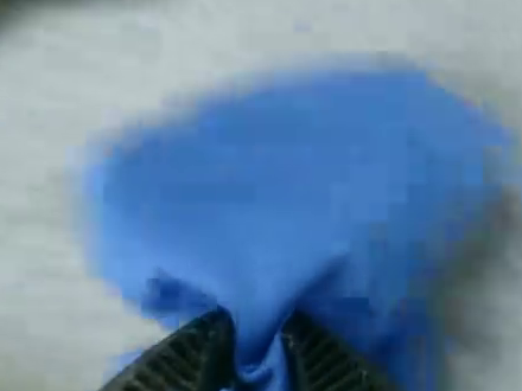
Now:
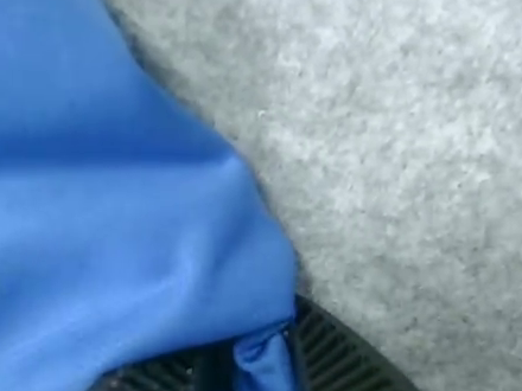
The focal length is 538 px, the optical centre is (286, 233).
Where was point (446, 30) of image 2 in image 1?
out of view
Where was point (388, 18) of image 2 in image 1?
out of view
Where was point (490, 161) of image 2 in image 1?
out of view
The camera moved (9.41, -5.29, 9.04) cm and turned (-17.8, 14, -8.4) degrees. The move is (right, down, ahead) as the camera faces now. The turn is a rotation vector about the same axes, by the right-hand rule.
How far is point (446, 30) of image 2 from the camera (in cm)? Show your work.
In image 1: out of view, so can't triangulate
Depth by eye ≈ 9.9 cm
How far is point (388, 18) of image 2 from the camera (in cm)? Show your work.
In image 1: out of view, so can't triangulate
Depth by eye ≈ 9.9 cm
